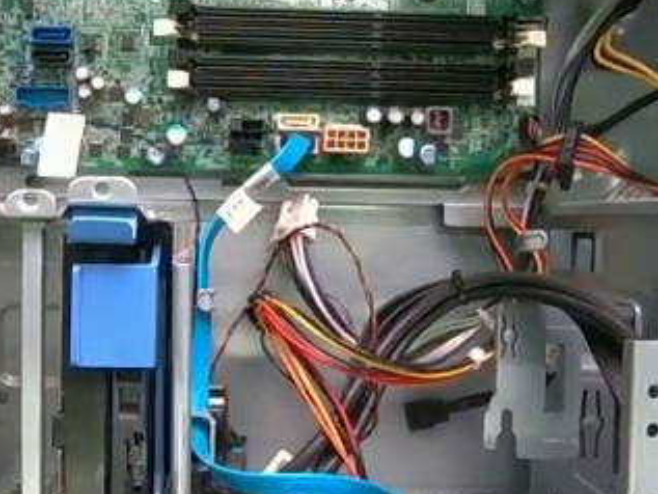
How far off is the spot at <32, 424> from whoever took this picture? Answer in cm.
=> It's roughly 20.3 cm from the lens.
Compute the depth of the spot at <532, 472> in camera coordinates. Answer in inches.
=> Somewhere near 14.4 in.
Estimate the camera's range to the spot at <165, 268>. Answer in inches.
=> The depth is 8.4 in.
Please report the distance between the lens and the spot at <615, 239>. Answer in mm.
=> Somewhere near 298 mm.
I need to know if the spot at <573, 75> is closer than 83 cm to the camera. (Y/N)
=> Y
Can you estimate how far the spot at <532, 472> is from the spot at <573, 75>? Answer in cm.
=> Best guess: 17.1 cm.
